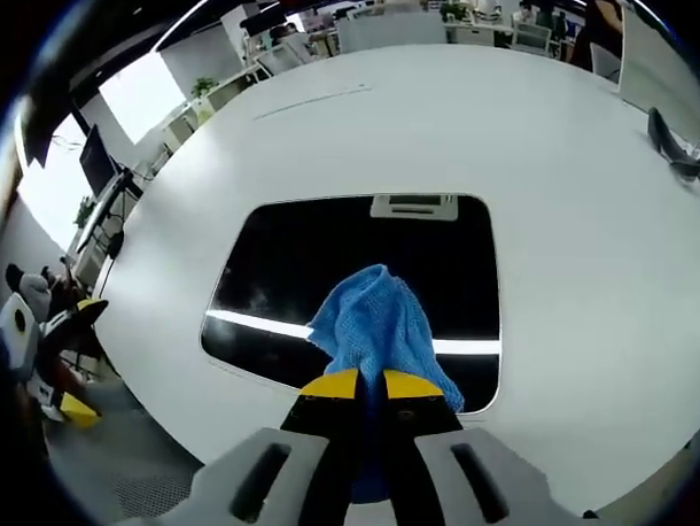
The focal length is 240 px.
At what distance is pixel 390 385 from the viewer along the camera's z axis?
0.09m

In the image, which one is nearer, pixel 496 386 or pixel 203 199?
pixel 496 386

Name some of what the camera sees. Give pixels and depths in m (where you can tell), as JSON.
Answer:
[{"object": "white bench", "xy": [573, 214]}, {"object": "dark rectangular mirror", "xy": [323, 271]}, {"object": "crumpled blue cleaning cloth", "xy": [378, 325], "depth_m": 0.114}]

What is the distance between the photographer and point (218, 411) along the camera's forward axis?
148 millimetres

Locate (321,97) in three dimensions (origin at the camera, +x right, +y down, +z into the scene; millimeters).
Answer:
(-63, -359, 431)

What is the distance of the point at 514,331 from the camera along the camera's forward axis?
0.12 m

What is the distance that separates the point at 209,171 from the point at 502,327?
501 mm

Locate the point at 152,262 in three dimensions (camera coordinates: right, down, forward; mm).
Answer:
(-323, -1, 296)

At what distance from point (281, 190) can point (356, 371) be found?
0.747 ft

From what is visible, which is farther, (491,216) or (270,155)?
(270,155)

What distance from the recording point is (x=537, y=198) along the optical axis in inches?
6.48

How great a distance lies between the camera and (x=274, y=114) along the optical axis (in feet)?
1.50

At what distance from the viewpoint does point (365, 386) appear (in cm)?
9.6

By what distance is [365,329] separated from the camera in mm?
113

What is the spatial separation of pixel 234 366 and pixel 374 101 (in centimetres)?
42.4

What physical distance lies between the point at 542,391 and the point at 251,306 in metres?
0.22

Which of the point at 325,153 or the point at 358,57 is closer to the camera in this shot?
the point at 325,153

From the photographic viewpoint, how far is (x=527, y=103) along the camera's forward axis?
0.26 metres
